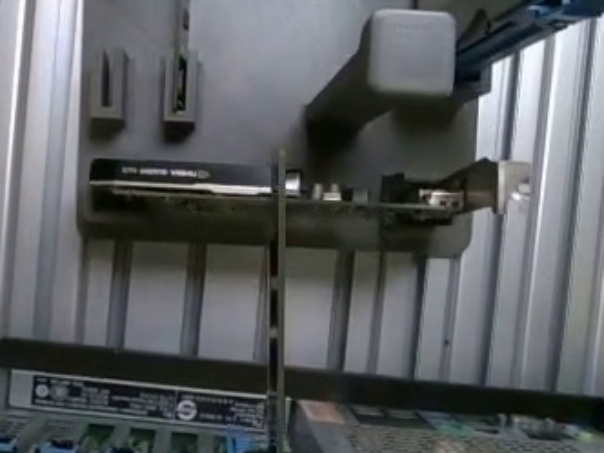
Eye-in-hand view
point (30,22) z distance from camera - 36.3 cm
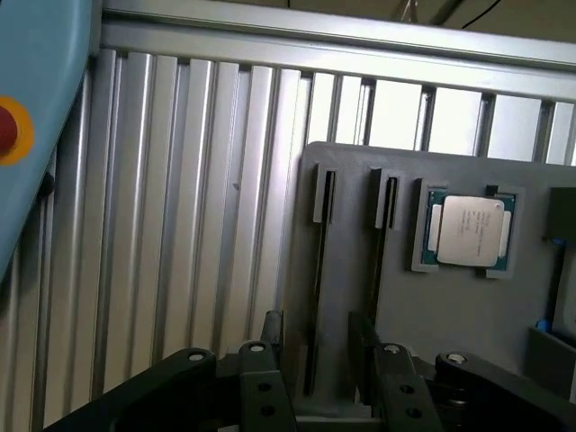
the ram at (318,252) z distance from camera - 23.3 cm
